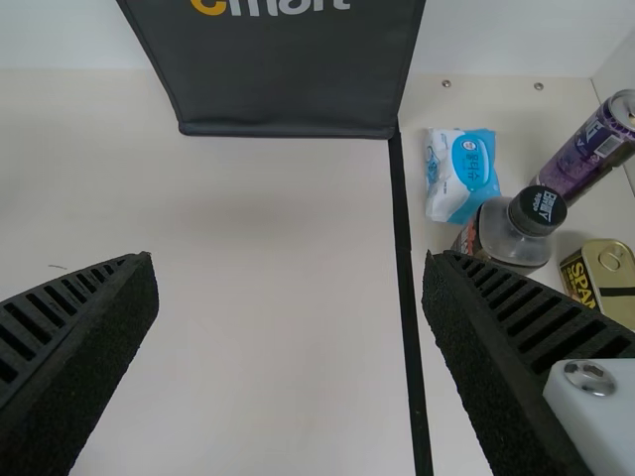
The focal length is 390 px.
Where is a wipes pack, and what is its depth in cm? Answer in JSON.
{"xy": [461, 174], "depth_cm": 45.8}
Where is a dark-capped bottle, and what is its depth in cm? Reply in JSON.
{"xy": [511, 239], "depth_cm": 33.4}
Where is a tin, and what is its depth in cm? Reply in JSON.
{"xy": [605, 279], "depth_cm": 41.8}
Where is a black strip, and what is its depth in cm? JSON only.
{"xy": [406, 249], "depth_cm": 47.5}
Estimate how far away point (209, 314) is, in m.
0.438
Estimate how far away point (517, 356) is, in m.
0.072
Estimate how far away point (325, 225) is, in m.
0.488
